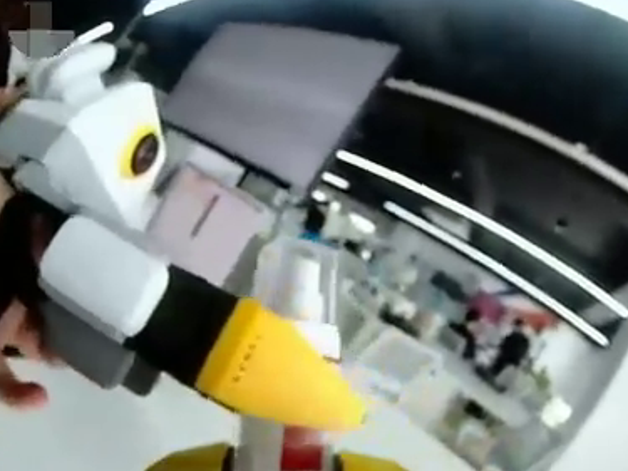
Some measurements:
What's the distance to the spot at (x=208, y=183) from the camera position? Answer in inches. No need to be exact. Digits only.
33
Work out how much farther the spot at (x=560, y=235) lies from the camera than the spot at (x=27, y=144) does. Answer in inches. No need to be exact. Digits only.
135
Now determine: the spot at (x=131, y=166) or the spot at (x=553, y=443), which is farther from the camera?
spot at (x=553, y=443)
